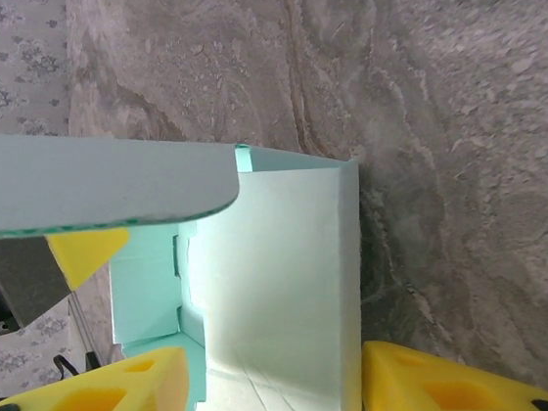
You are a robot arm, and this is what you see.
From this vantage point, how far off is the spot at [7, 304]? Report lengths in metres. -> Somewhere near 0.184 m.
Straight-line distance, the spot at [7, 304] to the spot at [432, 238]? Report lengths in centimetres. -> Approximately 19.6 cm.
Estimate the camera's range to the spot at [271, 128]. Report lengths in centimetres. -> Looks like 15.8 cm.
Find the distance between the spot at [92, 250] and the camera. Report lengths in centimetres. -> The spot at [92, 250] sits about 19.1 cm away.
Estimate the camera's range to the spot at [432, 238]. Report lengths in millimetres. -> Depth: 102 mm.
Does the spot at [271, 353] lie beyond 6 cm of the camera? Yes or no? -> Yes.
